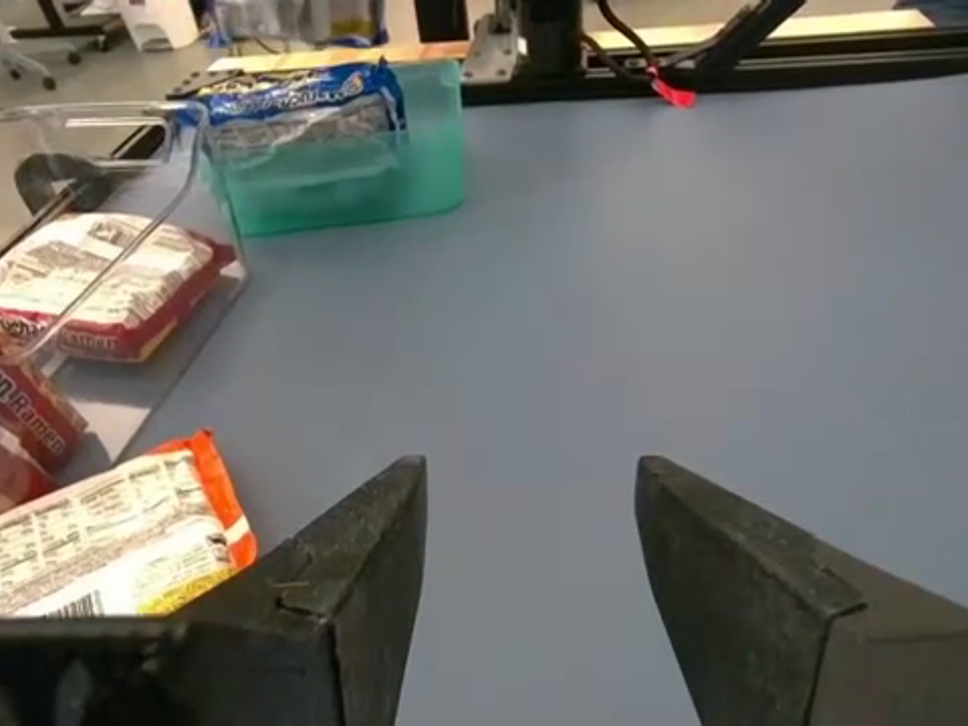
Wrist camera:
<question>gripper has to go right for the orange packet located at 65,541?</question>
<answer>No.</answer>
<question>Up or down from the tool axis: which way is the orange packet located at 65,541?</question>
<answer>Down.</answer>
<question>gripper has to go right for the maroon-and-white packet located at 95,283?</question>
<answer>No.</answer>
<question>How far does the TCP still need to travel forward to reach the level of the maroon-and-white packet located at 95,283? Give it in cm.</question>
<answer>About 19.2 centimetres.</answer>
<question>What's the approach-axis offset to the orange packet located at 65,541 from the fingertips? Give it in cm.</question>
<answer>About 11.8 centimetres.</answer>
